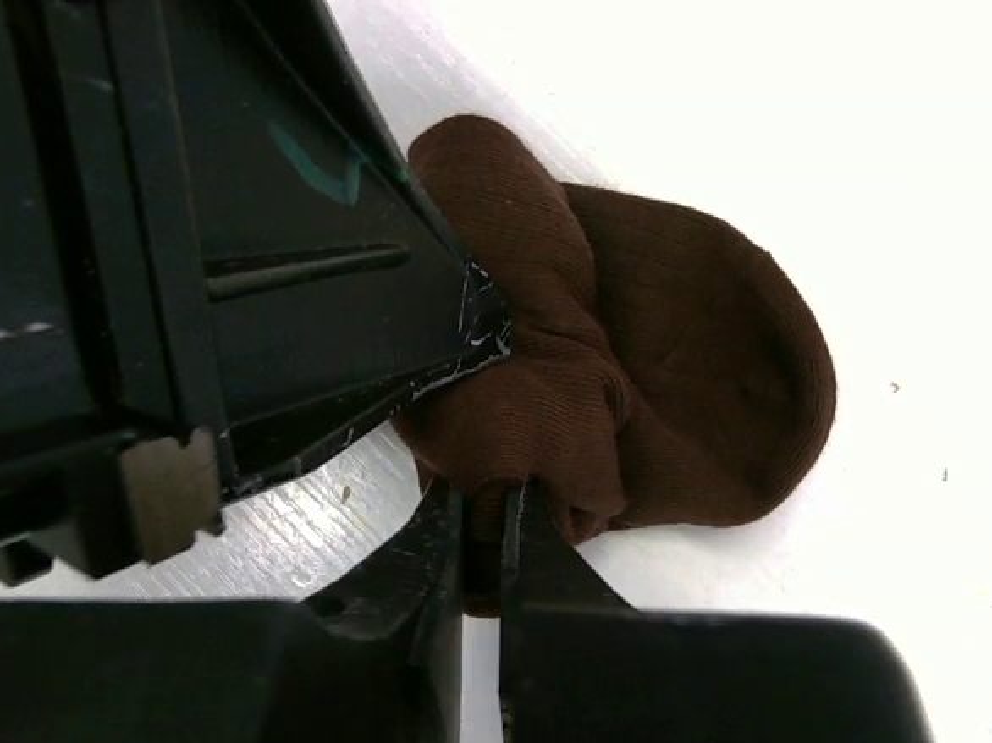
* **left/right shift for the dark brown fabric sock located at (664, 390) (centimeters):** 4.0 right
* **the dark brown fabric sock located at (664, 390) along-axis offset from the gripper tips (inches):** 0.8
